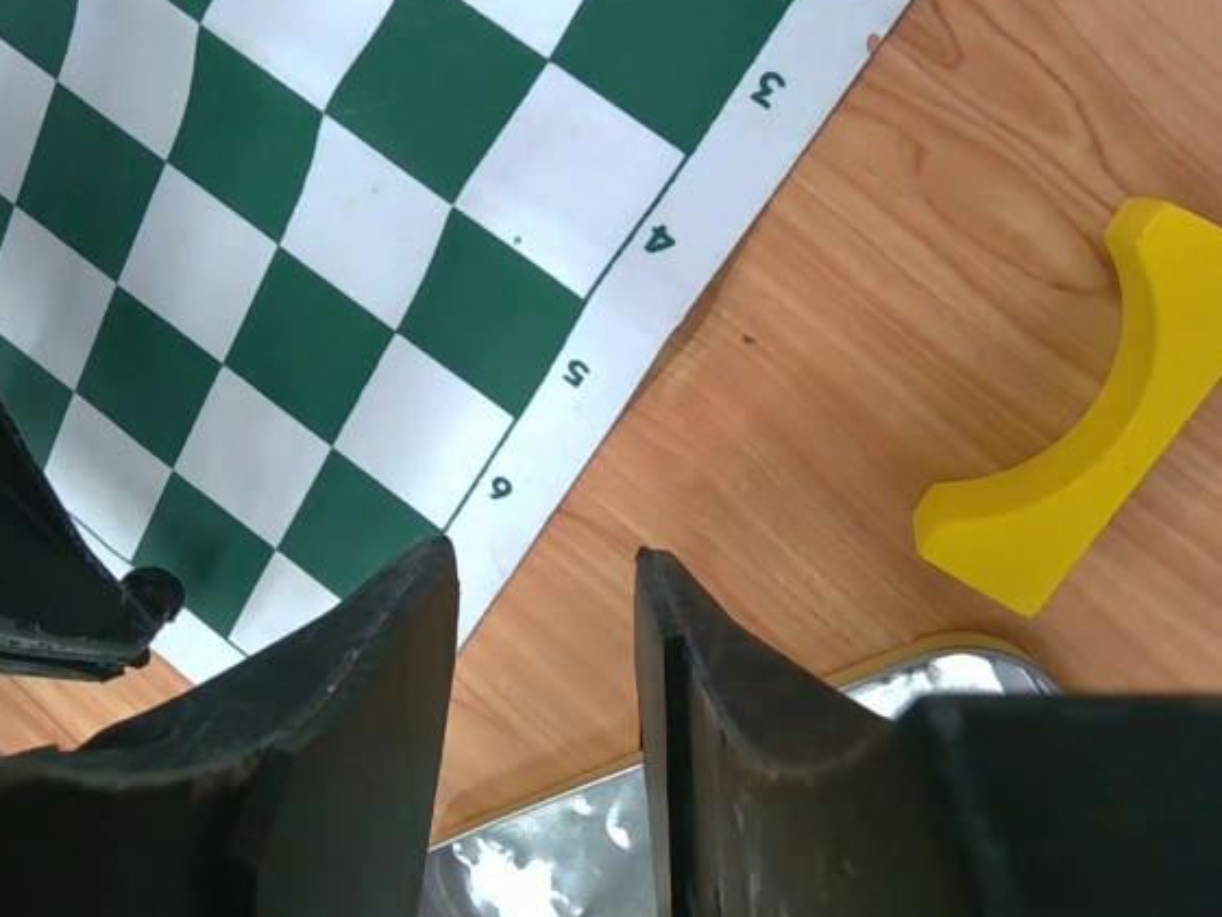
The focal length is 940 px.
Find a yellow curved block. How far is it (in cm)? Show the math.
Location: (1007, 526)
Edges: (967, 582), (1219, 230)
Size in pixels = √((1219 - 967)² + (582 - 230)²) = 433 px
Real size ≈ 7.4 cm
Distance from the camera = focal length × real size / size in pixels = 940 × 7.4 / 433 = 16.1 cm
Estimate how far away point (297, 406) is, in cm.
24.1
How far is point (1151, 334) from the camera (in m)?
0.162
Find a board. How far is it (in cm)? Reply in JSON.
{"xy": [321, 188], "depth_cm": 22.2}
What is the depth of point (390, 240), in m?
0.221
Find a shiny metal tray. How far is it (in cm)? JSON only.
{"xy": [539, 911], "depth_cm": 26.1}
